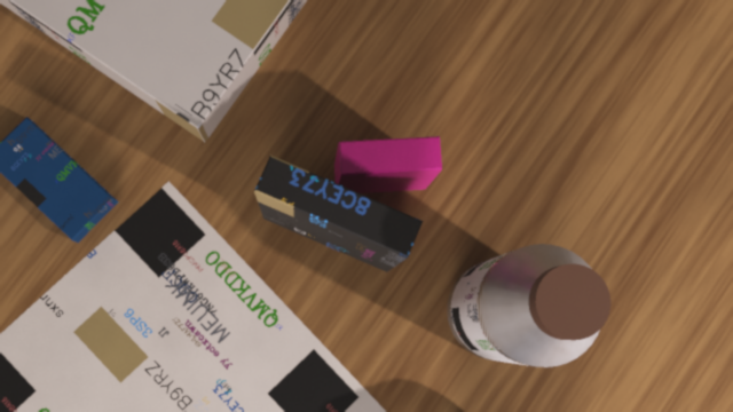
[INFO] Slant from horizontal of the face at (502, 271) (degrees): 68 degrees
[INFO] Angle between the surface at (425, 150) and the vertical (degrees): 90 degrees
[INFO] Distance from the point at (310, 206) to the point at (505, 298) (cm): 9 centimeters
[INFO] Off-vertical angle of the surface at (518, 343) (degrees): 23 degrees
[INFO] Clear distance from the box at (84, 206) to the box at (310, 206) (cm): 8 centimeters
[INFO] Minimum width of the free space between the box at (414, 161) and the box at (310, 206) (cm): 1 centimeter
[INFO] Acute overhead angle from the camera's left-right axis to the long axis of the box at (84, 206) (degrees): 43 degrees
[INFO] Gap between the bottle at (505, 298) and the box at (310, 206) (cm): 4 centimeters
